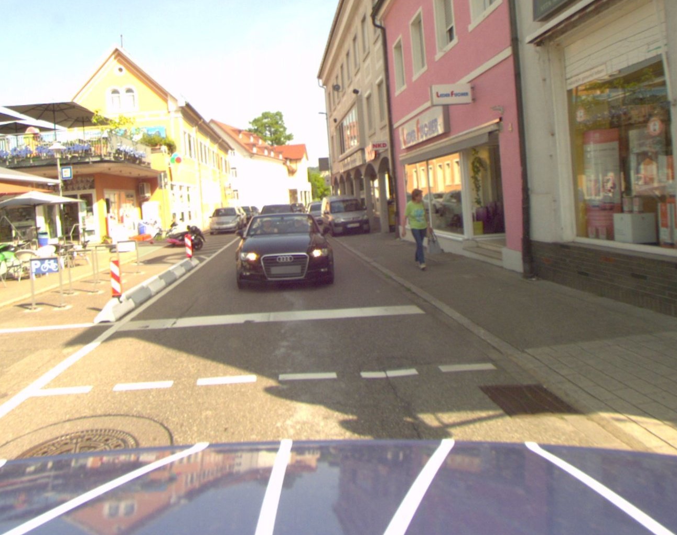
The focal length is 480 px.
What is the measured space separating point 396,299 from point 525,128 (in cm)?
345

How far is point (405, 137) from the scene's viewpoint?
1444 cm

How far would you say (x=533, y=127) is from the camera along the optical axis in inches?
299

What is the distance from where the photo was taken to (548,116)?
23.2 ft

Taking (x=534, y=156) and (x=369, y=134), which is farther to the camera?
(x=369, y=134)

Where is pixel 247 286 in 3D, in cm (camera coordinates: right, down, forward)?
(-162, 32, 823)

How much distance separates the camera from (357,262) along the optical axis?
13194 millimetres

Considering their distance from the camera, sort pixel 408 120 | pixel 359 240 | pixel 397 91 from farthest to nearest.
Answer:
pixel 359 240 → pixel 397 91 → pixel 408 120

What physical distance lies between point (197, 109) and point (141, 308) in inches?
1179

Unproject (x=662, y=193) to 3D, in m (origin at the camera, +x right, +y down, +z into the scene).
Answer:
(3.82, -0.92, 6.10)

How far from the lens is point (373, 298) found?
27.5ft

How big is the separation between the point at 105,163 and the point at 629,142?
61.4 ft

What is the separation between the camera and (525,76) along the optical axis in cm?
760

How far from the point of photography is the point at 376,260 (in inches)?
508

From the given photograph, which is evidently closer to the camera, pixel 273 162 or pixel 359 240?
pixel 359 240

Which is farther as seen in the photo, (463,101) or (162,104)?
(162,104)

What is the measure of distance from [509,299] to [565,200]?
2200 millimetres

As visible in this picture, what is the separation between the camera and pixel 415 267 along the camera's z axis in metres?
10.1

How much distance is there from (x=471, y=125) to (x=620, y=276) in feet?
15.8

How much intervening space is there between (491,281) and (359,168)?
1503 cm

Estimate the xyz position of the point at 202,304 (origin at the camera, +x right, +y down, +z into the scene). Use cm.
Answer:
(-239, 62, 819)

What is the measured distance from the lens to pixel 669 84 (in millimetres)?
4914

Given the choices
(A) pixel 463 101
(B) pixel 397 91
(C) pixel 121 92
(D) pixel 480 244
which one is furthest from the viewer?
(C) pixel 121 92
